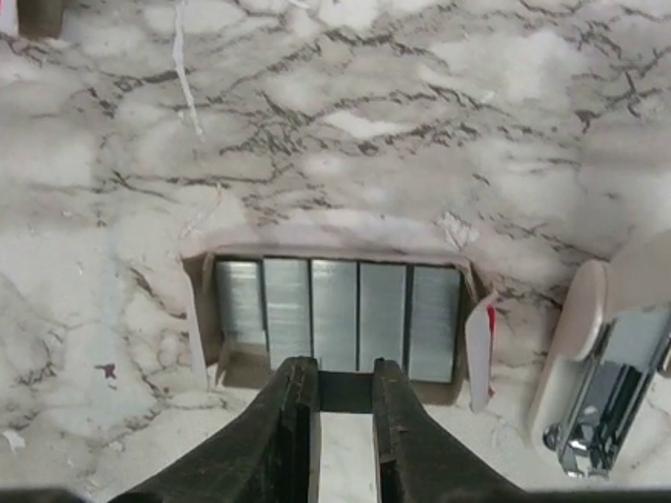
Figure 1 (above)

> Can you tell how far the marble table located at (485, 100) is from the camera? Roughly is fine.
about 165mm
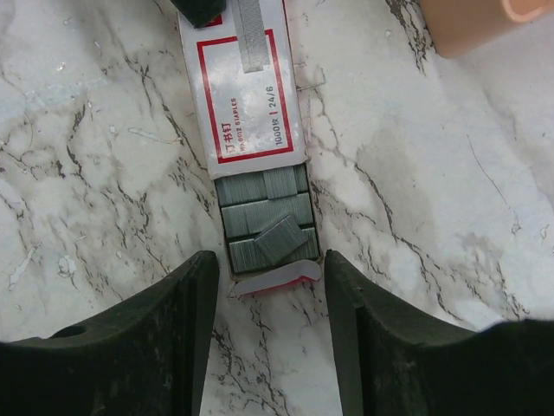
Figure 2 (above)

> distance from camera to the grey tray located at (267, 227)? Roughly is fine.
about 143mm
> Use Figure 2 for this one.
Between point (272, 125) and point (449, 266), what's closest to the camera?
point (272, 125)
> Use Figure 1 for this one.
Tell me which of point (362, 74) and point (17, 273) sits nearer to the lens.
point (362, 74)
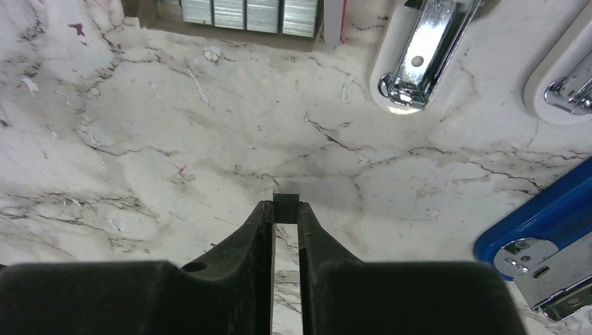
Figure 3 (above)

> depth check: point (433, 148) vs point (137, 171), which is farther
point (137, 171)
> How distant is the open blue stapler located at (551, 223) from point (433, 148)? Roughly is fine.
about 65mm
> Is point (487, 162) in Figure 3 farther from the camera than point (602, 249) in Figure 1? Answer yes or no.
no
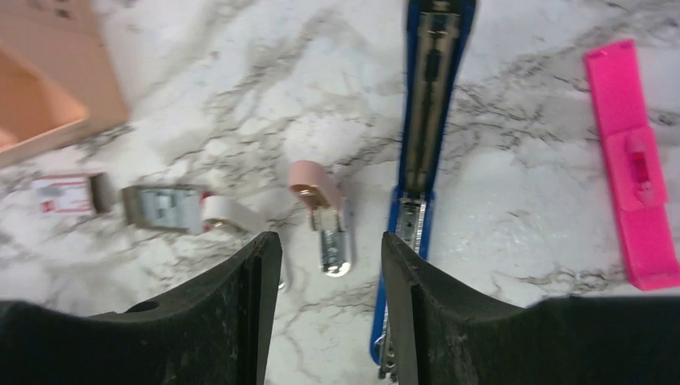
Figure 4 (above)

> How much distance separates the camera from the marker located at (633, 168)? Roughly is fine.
about 213mm
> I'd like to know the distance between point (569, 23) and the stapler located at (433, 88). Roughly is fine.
about 134mm
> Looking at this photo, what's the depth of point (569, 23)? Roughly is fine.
about 219mm
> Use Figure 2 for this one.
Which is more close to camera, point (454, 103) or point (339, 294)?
point (339, 294)
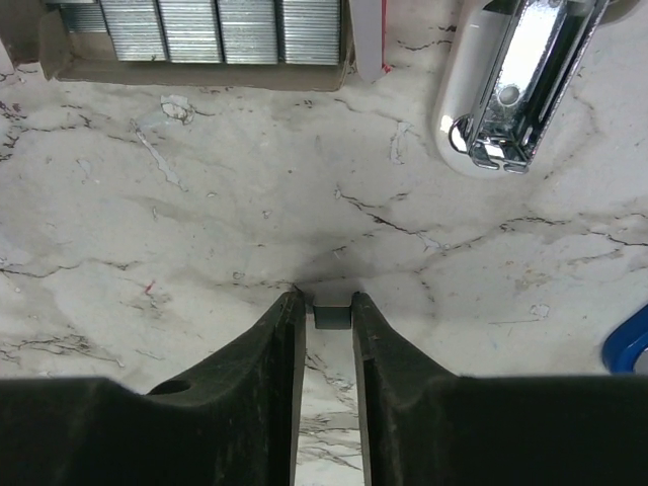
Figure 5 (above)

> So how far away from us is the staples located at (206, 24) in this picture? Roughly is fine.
about 99mm
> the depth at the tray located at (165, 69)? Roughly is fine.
about 104mm
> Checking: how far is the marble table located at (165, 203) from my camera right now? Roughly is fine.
about 134mm
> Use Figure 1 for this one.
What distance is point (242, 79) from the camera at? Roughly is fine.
about 172mm
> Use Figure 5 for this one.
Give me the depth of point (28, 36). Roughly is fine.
about 94mm
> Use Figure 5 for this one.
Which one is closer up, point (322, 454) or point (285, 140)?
point (285, 140)
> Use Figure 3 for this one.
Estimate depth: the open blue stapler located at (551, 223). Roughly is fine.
about 137mm
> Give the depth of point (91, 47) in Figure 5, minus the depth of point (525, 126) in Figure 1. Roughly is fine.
-62mm
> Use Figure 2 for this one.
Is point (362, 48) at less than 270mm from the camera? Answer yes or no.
yes
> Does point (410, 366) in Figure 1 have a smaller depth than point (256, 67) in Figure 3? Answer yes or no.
no
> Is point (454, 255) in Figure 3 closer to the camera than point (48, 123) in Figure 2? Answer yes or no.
no
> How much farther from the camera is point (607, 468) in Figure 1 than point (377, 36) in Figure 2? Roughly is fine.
31mm
